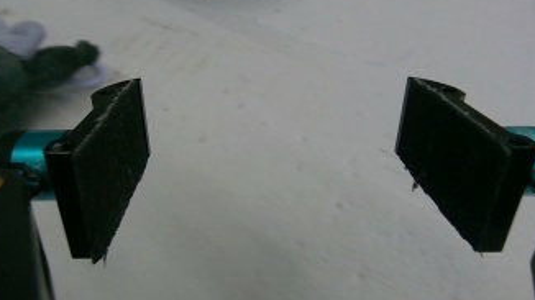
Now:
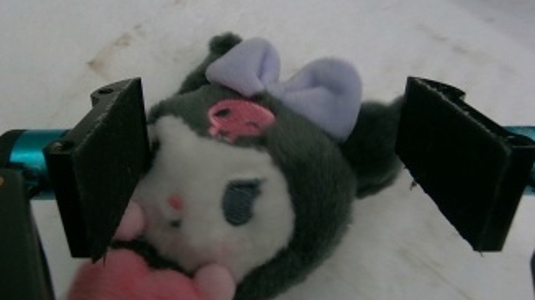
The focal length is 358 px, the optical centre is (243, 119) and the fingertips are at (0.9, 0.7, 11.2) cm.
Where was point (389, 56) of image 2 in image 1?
[118, 35]
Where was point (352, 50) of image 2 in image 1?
[94, 35]
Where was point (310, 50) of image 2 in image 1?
[67, 38]
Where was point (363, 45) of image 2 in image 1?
[103, 32]
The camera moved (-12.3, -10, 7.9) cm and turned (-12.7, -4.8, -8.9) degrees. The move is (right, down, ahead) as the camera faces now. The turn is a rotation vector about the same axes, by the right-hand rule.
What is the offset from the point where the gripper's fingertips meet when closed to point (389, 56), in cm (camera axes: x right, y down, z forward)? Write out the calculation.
In image 1: (118, 35)
Lens distortion: small
Without the rotation = (118, 35) rotated by (12.7, 4.8, 8.9) degrees = (163, -69)
Shift in x = 163 - 389 = -226 px
Pixels from centre = 163 - 243 = -80 px
Depth = (focal length · move right - pixels from centre · move ahead) / shift = (358 · (-12.3) - (-80) · 7.9) / (-226) = (-4403.4 - (-632)) / (-226) = -3771.4 / (-226) = 16.7 cm
Right of the camera = (x - centre x) · depth / focal length = (389 - 243) · 16.7 / 358 = 6.8 cm
Down from the camera = (y - centre y) · depth / focal length = (56 - 119) · 16.7 / 358 = -2.9 cm
Offset = (right, down, depth) - fingertips = (6.8, -2.9, 16.7) - (0.9, 0.7, 11.2) = (5.9, -3.6, 5.5) cm
Between the fingers? no
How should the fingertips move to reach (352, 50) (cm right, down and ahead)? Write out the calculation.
In image 1: (94, 35)
Lens distortion: small
Without the rotation = (94, 35) rotated by (12.7, 4.8, 8.9) degrees = (139, -72)
Shift in x = 139 - 352 = -213 px
Pixels from centre = 139 - 243 = -104 px
Depth = (focal length · move right - pixels from centre · move ahead) / shift = (358 · (-12.3) - (-104) · 7.9) / (-213) = (-4403.4 - (-821.6)) / (-213) = -3581.8 / (-213) = 16.8 cm
Right of the camera = (x - centre x) · depth / focal length = (352 - 243) · 16.8 / 358 = 5.1 cm
Down from the camera = (y - centre y) · depth / focal length = (50 - 119) · 16.8 / 358 = -3.2 cm
Offset = (right, down, depth) - fingertips = (5.1, -3.2, 16.8) - (0.9, 0.7, 11.2) = (4.2, -3.9, 5.6) cm
Between the fingers? no
